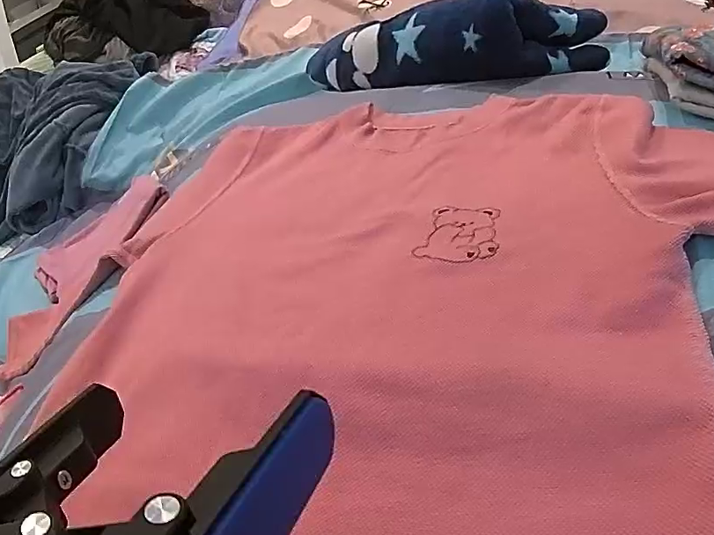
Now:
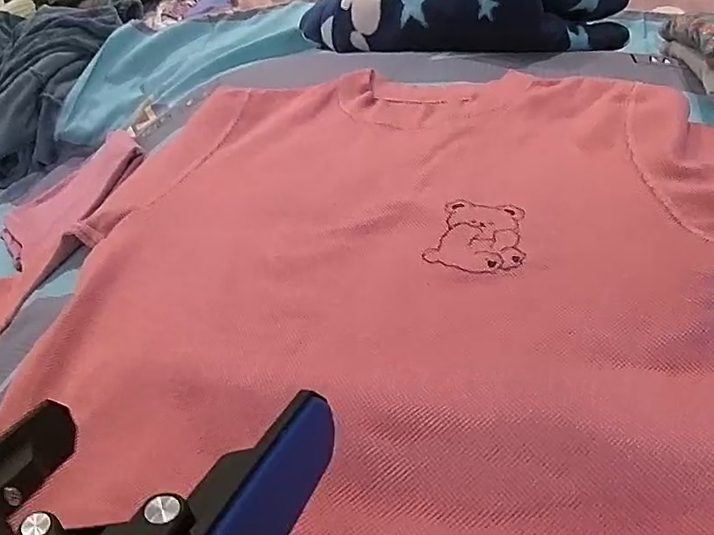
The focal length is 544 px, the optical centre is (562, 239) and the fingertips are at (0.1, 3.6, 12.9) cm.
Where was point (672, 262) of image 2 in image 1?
[627, 243]
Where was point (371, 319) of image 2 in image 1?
[366, 305]
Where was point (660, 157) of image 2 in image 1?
[622, 157]
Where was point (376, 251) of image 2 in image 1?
[371, 252]
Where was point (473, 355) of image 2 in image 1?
[451, 327]
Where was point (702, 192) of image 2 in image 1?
[659, 183]
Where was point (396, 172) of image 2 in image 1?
[390, 188]
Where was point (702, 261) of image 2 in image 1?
[654, 240]
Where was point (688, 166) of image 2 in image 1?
[647, 162]
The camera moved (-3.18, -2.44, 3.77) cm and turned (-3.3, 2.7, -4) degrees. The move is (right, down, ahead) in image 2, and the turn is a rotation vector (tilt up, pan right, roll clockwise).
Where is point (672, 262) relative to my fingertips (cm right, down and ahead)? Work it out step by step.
Same point in image 1: (627, 243)
Lens distortion: small
Corrected for the turn = (627, 243) rotated by (3.3, -2.7, 4) degrees = (602, 215)
Parallax in x = 602 − 672 = -70 px
Pixels from centre = 602 − 562 = 40 px
Depth = (focal length × move right − pixels from centre × move ahead) ÷ parallax = (544 × (-3.18) − 40 × 3.77) ÷ (-70) = (-1729.92 − 150.8) ÷ (-70) = -1880.72 ÷ (-70) = 26.9 cm
Right of the camera = (x − centre x) × depth ÷ focal length = (672 − 562) × 26.9 ÷ 544 = 5.4 cm
Down from the camera = (y − centre y) × depth ÷ focal length = (262 − 239) × 26.9 ÷ 544 = 1.1 cm
From the fingertips = (right, down, depth) − fingertips = (5.4, 1.1, 26.9) − (0.1, 3.6, 12.9) = (5.3, -2.5, 14.0) cm
Between the fingers? no
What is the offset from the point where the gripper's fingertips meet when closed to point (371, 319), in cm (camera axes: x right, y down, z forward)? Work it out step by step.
Same point in image 1: (366, 305)
Lens distortion: small
Corrected for the turn = (366, 305) rotated by (3.3, -2.7, 4) degrees = (334, 259)
Parallax in y = 259 − 319 = -60 px
Pixels from centre = 259 − 239 = 20 px
Depth = (focal length × move down − pixels from centre × move ahead) ÷ parallax = (544 × (-2.44) − 20 × 3.77) ÷ (-60) = (-1327.36 − 75.4) ÷ (-60) = -1402.76 ÷ (-60) = 23.4 cm
Right of the camera ≈ -8.7 cm
Down from the camera ≈ 3.7 cm
From the fingertips = (right, down, depth) − fingertips = (-8.7, 3.7, 23.4) − (0.1, 3.6, 12.9) = (-8.8, 0.1, 10.5) cm
Between the fingers? no
